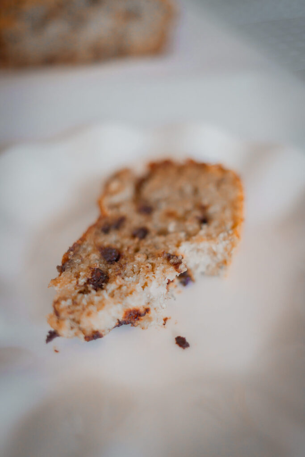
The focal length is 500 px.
### Tell me the distance from the viewpoint to the baked goods at x=147, y=247.
Somewhere near 17.4cm.

